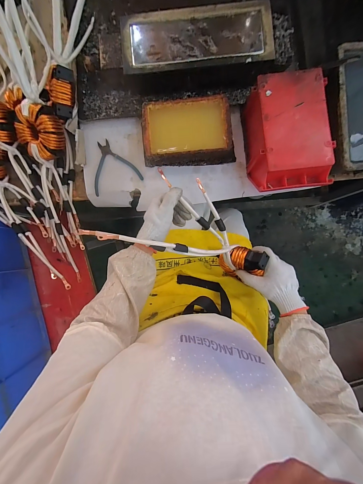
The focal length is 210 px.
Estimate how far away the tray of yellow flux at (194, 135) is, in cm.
52.7
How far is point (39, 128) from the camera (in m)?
0.479
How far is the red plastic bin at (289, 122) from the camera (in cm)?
49.3
